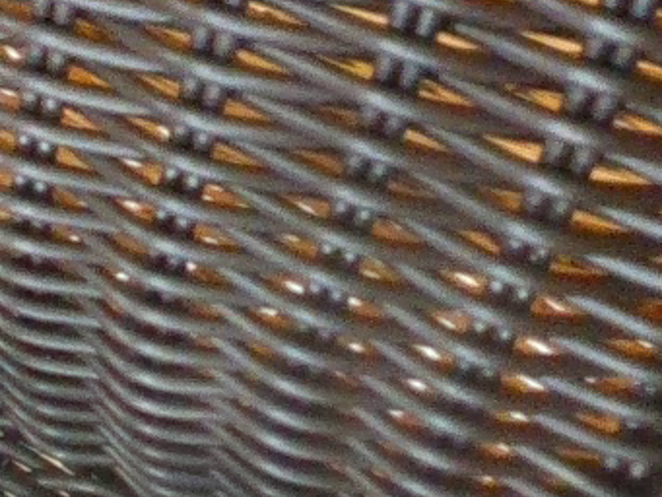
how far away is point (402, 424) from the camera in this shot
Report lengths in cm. 17.6 centimetres
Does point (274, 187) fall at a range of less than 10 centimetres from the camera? No
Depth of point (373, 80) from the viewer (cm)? 16.3 centimetres
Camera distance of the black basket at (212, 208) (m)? 0.177 metres
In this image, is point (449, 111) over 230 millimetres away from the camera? No
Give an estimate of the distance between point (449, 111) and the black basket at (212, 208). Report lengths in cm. 3.9 centimetres
